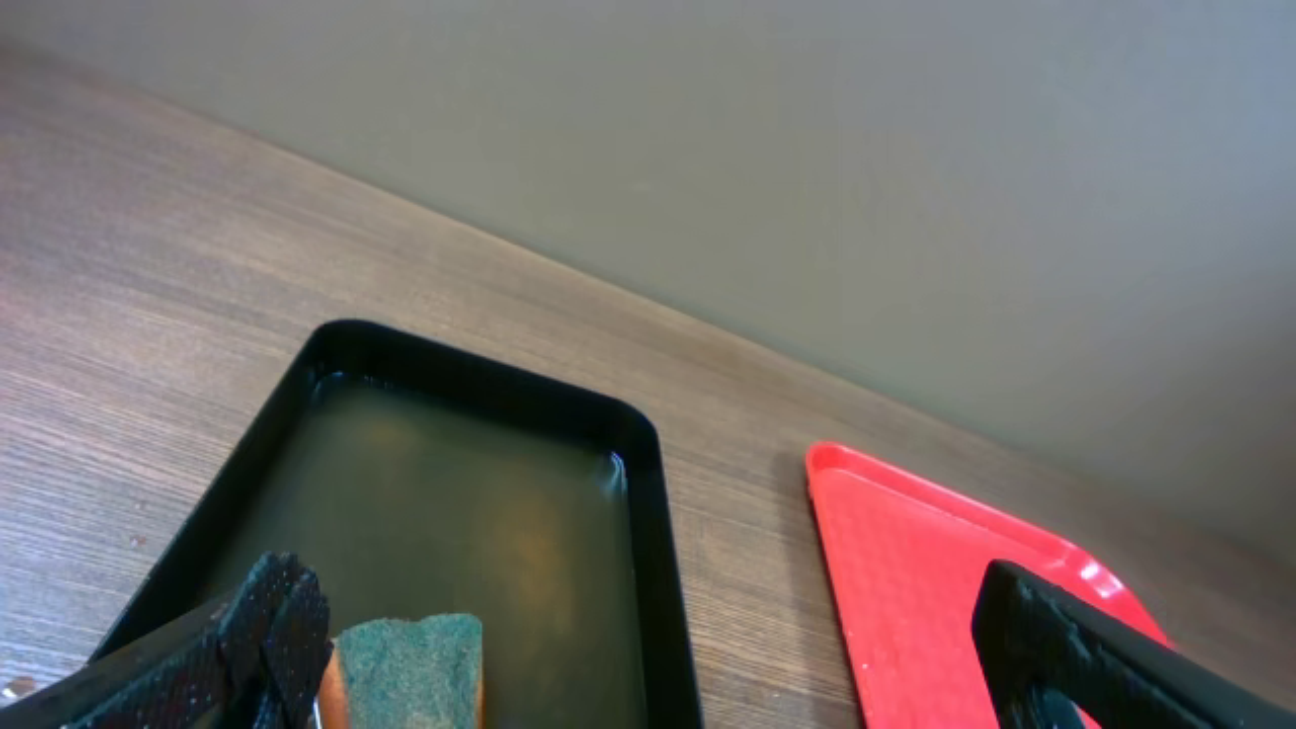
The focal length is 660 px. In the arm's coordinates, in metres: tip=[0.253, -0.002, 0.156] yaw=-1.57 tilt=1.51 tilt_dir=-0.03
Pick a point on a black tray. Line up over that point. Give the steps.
Black tray: pixel (452, 478)
Going straight down, the gripper lands: below the picture
Offset right in the picture: about -0.032 m
Offset up in the picture: about 0.189 m
Picture right, in the arm's axes = (cos(yaw), sin(yaw)) = (cos(-1.57), sin(-1.57)) = (0.001, -1.000)
Picture up, in the arm's axes = (-sin(yaw), cos(yaw)) = (1.000, 0.001)
Move = offset right * picture right + offset up * picture up = -0.032 * (0.001, -1.000) + 0.189 * (1.000, 0.001) = (0.189, 0.032) m
New position = tip + move = (0.253, -0.002) + (0.189, 0.032) = (0.442, 0.030) m
Distance to move = sqrt(0.189^2 + 0.032^2) = 0.192 m
Lined up before the move (within 0.02 m)? 0.192 >= 0.02, so no
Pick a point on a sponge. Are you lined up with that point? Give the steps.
Sponge: pixel (401, 675)
Going straight down, the gripper lands: below the picture
Offset right in the picture: about -0.024 m
Offset up in the picture: about 0.068 m
Picture right, in the arm's axes = (cos(yaw), sin(yaw)) = (cos(-1.57), sin(-1.57)) = (0.001, -1.000)
Picture up, in the arm's axes = (-sin(yaw), cos(yaw)) = (1.000, 0.001)
Move = offset right * picture right + offset up * picture up = -0.024 * (0.001, -1.000) + 0.068 * (1.000, 0.001) = (0.068, 0.024) m
New position = tip + move = (0.253, -0.002) + (0.068, 0.024) = (0.321, 0.022) m
Distance to move = sqrt(0.068^2 + 0.024^2) = 0.072 m
Lined up (within 0.02 m)? 0.072 >= 0.02, so no
